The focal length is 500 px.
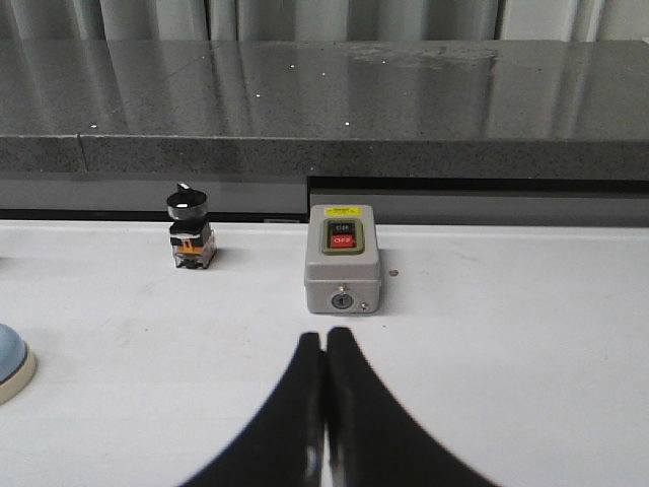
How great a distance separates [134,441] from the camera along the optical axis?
29.6 centimetres

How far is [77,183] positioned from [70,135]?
0.060 metres

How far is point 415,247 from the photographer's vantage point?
483 mm

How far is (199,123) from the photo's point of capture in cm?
52.4

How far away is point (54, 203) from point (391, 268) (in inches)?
14.57

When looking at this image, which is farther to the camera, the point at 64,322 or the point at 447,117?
the point at 447,117

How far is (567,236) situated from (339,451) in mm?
482

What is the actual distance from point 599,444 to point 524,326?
105 mm

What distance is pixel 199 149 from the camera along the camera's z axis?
48.8cm

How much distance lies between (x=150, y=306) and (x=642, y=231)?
47.4cm

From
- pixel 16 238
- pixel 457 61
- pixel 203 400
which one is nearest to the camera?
pixel 203 400

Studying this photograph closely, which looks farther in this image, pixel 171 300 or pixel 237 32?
pixel 237 32

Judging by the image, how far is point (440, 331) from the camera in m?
0.377

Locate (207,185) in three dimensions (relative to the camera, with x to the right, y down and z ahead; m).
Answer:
(-0.118, -0.048, 0.518)

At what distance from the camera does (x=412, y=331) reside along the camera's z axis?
0.377 meters

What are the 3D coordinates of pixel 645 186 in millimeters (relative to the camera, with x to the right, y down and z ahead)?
(318, -45, 494)

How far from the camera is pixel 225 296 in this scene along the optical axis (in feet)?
1.371

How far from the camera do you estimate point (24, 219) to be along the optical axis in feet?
1.833

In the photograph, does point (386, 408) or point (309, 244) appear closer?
point (386, 408)

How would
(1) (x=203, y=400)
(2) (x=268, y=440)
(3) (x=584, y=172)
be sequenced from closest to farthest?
(2) (x=268, y=440) < (1) (x=203, y=400) < (3) (x=584, y=172)

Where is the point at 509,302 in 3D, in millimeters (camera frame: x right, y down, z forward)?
(152, 57, 405)

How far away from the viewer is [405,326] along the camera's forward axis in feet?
1.254

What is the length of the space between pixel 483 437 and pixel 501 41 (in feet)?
2.893
